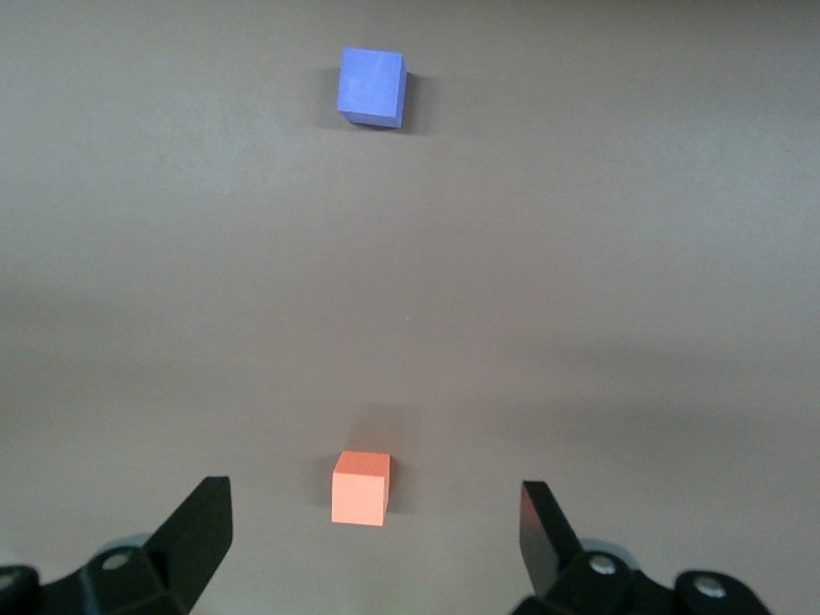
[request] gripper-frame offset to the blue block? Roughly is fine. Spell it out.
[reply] Left three centimetres; up twenty-five centimetres; forward thirty-six centimetres.
